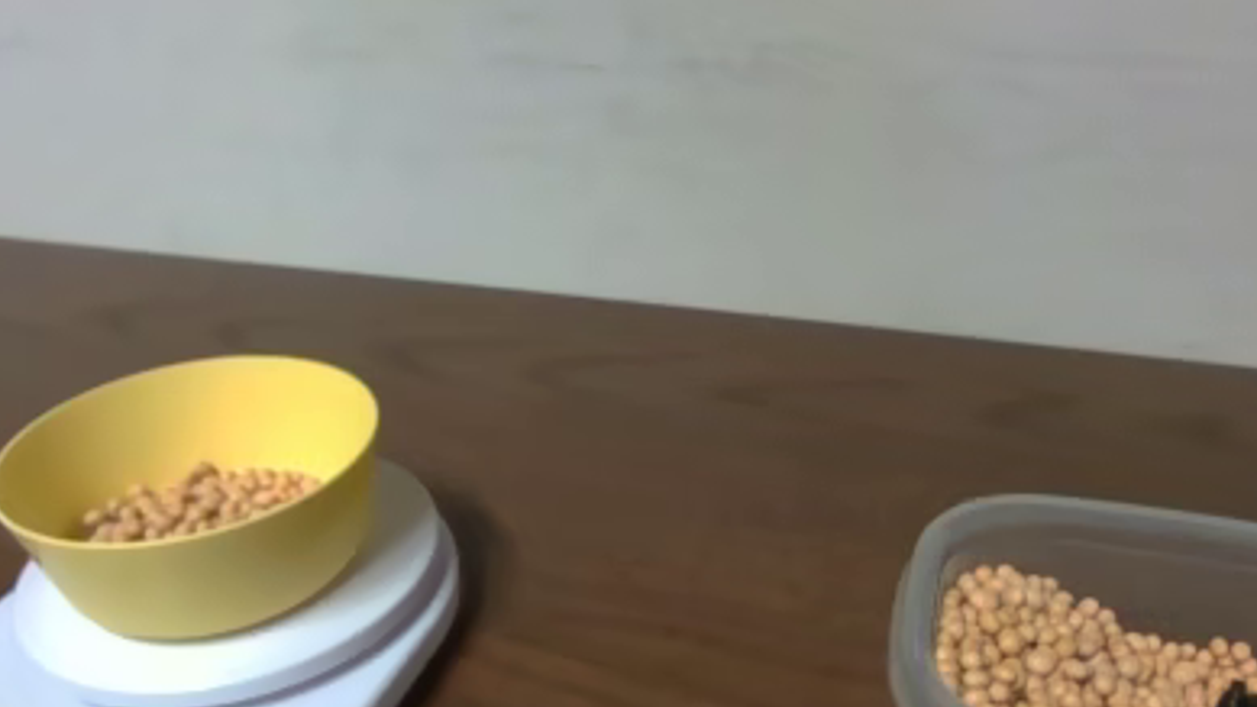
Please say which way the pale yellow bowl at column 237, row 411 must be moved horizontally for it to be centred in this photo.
right
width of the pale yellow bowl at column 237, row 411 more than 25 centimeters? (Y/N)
N
